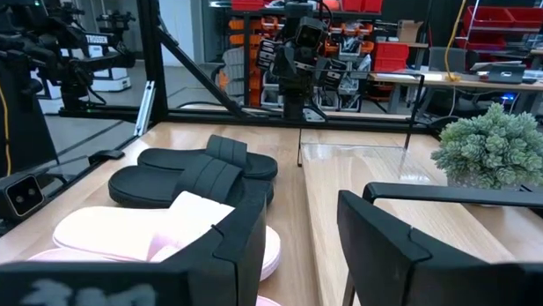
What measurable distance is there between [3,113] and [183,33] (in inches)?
129.32

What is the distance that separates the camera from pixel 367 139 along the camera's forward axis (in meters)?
0.687

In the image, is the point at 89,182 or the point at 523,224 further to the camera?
the point at 89,182

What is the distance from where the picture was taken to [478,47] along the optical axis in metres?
3.966

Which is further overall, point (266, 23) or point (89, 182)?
point (266, 23)

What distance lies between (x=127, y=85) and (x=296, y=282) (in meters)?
4.947

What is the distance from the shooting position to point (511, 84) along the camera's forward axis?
2.055 metres

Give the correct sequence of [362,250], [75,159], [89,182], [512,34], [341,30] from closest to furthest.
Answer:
[362,250]
[89,182]
[341,30]
[75,159]
[512,34]

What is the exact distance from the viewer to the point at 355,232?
85mm

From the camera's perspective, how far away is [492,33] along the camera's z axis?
3896mm

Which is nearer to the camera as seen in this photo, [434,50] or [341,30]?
[341,30]

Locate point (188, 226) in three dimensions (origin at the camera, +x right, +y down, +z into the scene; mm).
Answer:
(-82, 72, 281)

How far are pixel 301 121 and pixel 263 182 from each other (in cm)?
35.5

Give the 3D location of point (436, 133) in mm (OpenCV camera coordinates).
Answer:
(428, -50, 728)

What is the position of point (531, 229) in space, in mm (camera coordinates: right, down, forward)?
(359, 106, 386)

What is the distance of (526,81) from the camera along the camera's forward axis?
209.9 centimetres

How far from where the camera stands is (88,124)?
314.2cm

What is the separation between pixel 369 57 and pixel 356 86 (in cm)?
22.5

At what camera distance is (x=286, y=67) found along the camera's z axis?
1.823 feet

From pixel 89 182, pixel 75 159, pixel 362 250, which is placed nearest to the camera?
pixel 362 250

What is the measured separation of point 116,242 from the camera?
29.8 cm

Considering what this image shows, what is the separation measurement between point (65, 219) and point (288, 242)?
260 mm

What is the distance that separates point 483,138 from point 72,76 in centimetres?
90.2
